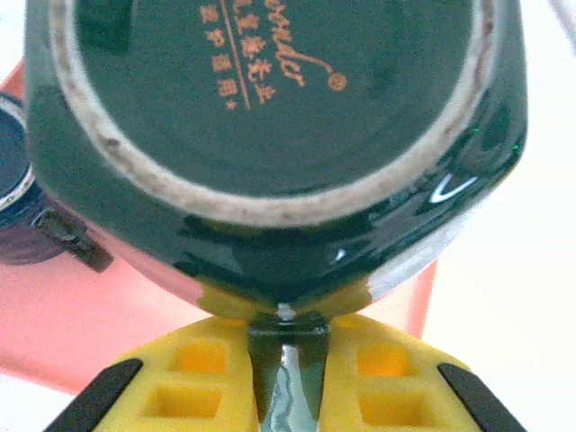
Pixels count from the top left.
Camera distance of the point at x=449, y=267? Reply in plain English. Looks like 34 centimetres.
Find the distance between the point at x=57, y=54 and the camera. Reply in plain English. The depth is 6 centimetres.
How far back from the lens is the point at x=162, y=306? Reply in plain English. 26 centimetres from the camera.
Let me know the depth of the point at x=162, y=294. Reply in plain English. I'd estimate 26 centimetres.
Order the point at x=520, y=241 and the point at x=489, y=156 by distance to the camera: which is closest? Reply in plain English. the point at x=489, y=156
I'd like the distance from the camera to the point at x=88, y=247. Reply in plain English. Looks like 21 centimetres.
